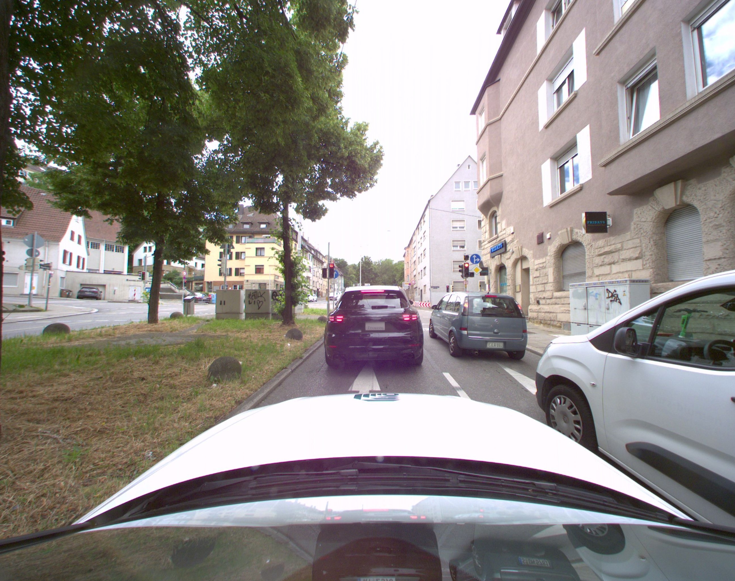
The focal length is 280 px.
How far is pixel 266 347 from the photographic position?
21.4ft

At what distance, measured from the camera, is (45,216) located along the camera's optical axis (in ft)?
106

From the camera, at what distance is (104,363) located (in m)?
4.43

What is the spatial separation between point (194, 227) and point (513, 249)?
13901 millimetres

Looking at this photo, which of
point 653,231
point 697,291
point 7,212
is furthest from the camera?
point 653,231

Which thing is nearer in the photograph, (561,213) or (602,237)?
(602,237)

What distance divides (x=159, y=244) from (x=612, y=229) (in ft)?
48.0

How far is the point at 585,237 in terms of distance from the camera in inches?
354

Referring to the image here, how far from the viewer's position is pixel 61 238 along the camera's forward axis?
31.5 meters

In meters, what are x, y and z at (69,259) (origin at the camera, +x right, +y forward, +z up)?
(-37.04, 33.55, 3.55)

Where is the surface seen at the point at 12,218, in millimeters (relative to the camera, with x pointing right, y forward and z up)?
(-3298, 2517, 634)

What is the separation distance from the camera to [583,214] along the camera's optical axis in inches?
323

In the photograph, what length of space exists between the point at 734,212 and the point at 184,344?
1174 cm

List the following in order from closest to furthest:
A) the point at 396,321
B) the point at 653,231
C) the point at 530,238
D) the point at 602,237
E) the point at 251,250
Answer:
the point at 396,321 < the point at 653,231 < the point at 602,237 < the point at 530,238 < the point at 251,250

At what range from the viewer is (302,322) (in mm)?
11224

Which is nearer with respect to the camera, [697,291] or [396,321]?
[697,291]

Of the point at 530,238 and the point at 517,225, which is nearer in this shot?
the point at 530,238

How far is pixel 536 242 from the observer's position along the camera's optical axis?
11863 millimetres

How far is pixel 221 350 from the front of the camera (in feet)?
19.2

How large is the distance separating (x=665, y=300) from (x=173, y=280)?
69.1 meters

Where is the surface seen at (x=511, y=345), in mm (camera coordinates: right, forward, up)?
(3093, 6118, -1239)

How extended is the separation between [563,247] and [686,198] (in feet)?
14.4

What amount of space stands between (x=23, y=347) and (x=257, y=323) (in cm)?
528
